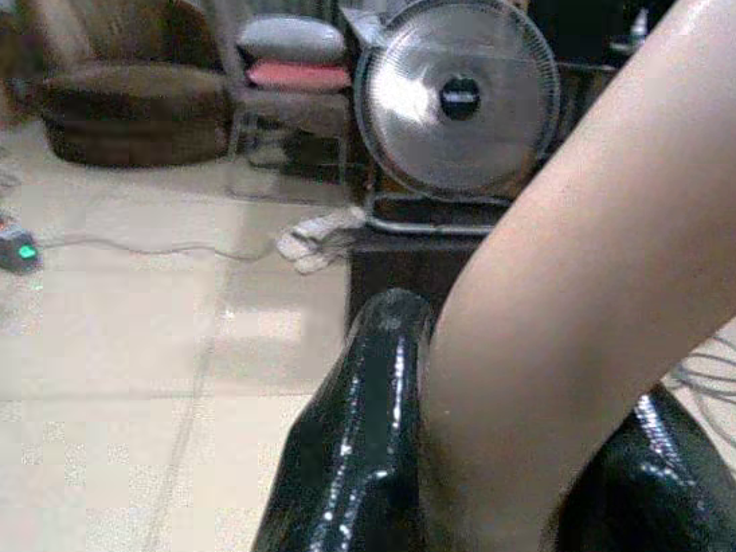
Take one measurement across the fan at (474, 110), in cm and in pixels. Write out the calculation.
Real size ~ 42.7 cm
Edge pixels: (356, 110), (558, 110)
Size in the image = 558 - 356 = 202 px
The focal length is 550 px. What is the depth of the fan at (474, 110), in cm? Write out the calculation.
Depth = focal length * real size / size in the image = 550 * 42.7 / 202 = 116.3 cm
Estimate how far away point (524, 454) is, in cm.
5.9
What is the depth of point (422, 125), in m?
1.134
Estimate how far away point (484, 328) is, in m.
0.059
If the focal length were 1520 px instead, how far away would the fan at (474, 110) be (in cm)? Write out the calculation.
Depth = focal length * real size / size in the image = 1520 * 42.7 / 202 = 321.3 cm
